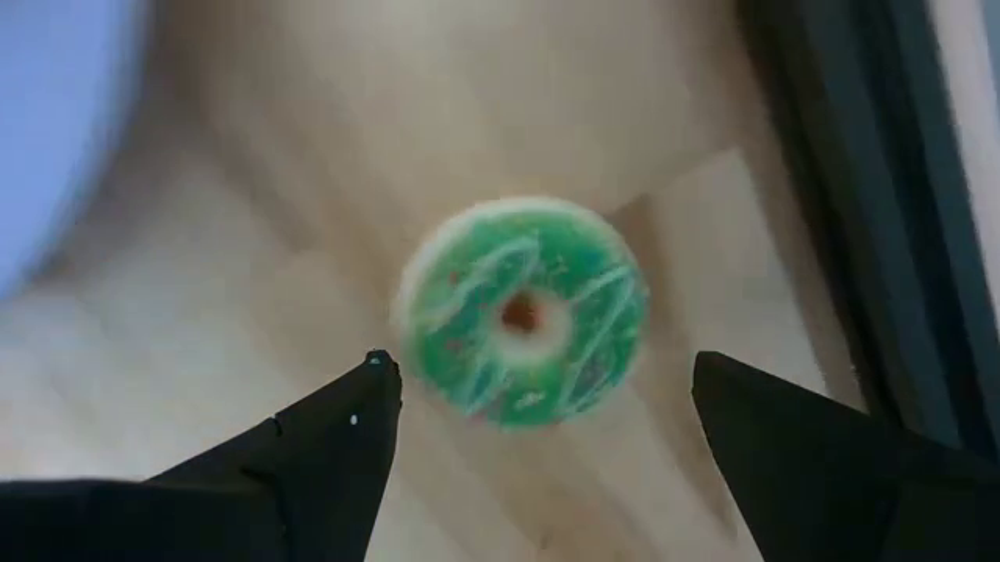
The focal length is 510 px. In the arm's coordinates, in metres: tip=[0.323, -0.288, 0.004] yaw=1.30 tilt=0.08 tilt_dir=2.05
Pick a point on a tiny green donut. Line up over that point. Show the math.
Tiny green donut: pixel (519, 309)
Going straight down, the gripper lands at: (546, 358)
Gap right in the picture ~ -0.005 m
Gap up in the picture ~ 0.012 m
Picture right, in the arm's axes = (cos(yaw), sin(yaw)) = (cos(1.30), sin(1.30)) = (0.267, 0.964)
Picture up, in the arm's axes = (-sin(yaw), cos(yaw)) = (-0.964, 0.267)
Move = gap right * picture right + gap up * picture up = -0.005 * (0.267, 0.964) + 0.012 * (-0.964, 0.267) = (-0.013, -0.002) m
New position = tip + move = (0.323, -0.288) + (-0.013, -0.002) = (0.310, -0.290) m
Distance to move = sqrt((-0.013)**2 + (-0.002)**2) = 0.013 m
Lined up already (within 0.02 m)? 0.013 < 0.02, so yes
